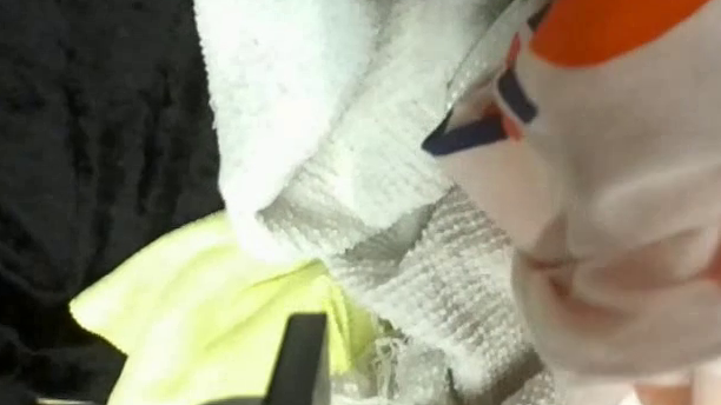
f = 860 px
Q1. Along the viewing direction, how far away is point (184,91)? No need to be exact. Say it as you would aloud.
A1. Three hundred fifty-nine millimetres.

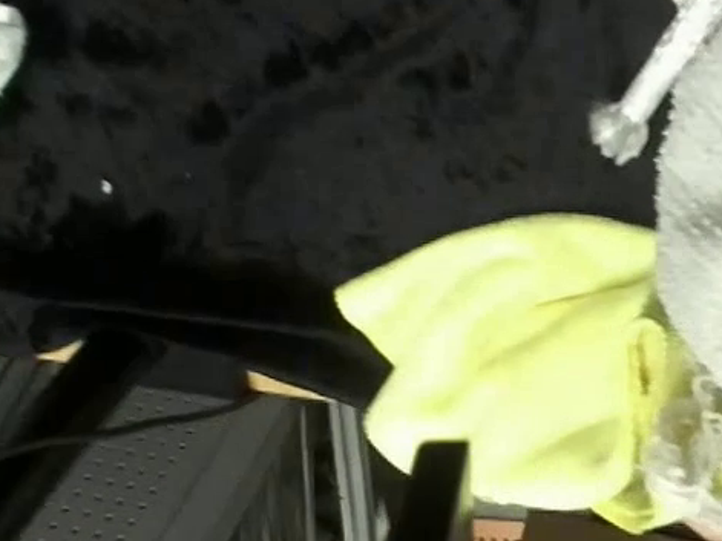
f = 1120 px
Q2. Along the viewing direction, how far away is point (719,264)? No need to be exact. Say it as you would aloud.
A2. Three hundred twenty-eight millimetres.

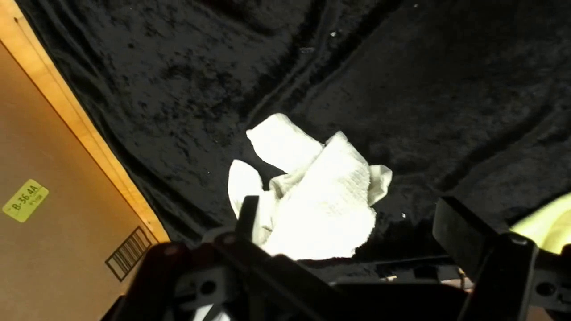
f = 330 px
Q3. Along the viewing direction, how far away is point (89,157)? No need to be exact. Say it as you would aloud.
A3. Four hundred sixty-one millimetres.

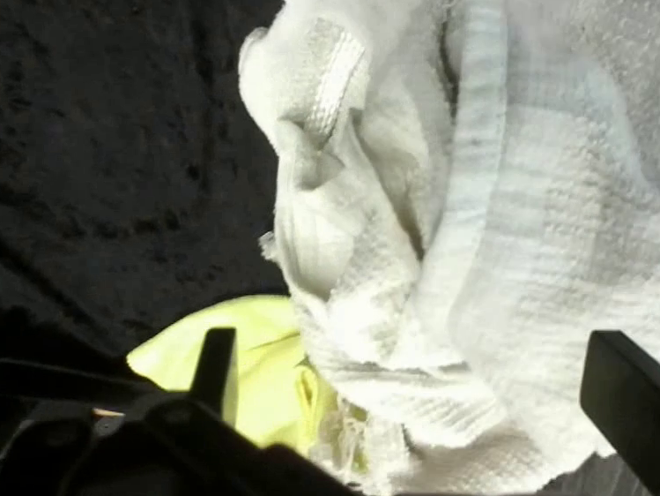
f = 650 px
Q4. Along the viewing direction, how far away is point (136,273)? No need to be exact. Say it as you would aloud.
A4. Four hundred eleven millimetres.

